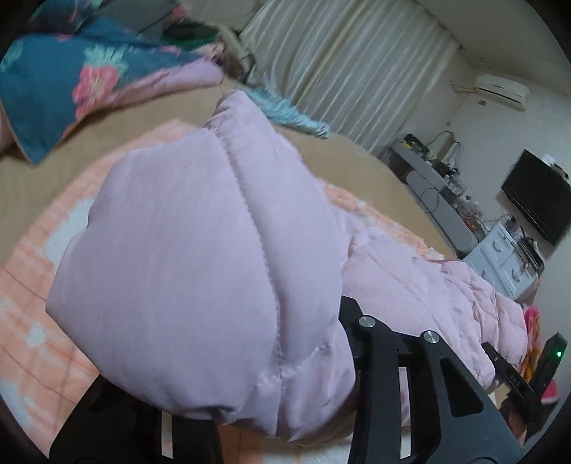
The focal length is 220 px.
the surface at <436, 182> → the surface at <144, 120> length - 7.9 ft.
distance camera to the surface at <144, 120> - 1.4 ft.
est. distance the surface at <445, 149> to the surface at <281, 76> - 7.2 ft.
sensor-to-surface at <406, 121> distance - 7.7 ft.
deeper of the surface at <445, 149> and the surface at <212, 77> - The surface at <445, 149>.
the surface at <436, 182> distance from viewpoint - 6.1 ft.
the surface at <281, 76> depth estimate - 6.8 ft.
